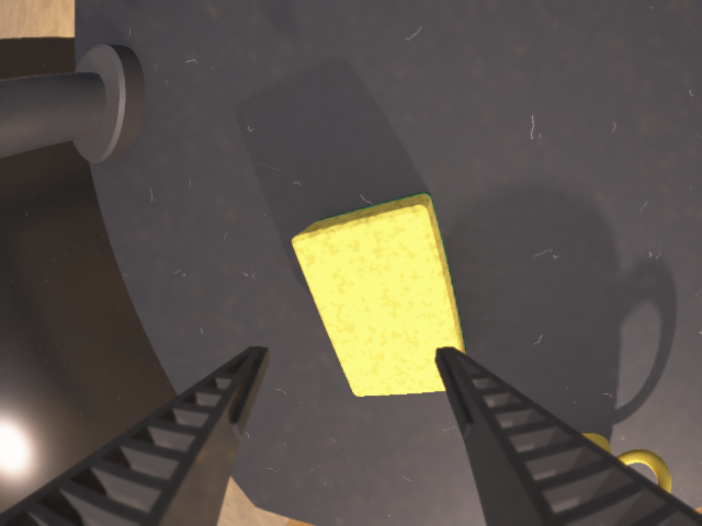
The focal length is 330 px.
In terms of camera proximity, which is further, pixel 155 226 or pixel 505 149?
pixel 155 226

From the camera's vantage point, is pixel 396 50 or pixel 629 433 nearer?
pixel 396 50

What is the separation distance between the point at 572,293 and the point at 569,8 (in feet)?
0.459

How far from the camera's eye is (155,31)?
0.490 feet

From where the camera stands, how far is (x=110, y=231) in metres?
0.230

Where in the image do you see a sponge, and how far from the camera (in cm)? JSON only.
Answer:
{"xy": [384, 293], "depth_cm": 13.7}

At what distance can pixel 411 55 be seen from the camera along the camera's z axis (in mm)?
124

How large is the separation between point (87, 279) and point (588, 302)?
62.0 centimetres

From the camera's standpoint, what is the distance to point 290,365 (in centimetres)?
21.8

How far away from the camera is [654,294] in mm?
125

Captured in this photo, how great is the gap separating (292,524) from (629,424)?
56.8 cm

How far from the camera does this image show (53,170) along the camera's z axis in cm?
34.7

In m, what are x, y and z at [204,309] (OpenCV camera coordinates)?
(-0.108, 0.034, 0.224)

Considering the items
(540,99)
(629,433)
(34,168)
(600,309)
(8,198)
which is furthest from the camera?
(34,168)

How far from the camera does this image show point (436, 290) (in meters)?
0.130

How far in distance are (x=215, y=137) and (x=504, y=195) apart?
0.156 metres

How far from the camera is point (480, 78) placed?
11.9 cm

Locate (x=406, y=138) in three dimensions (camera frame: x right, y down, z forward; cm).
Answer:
(2.5, -5.6, 14.0)
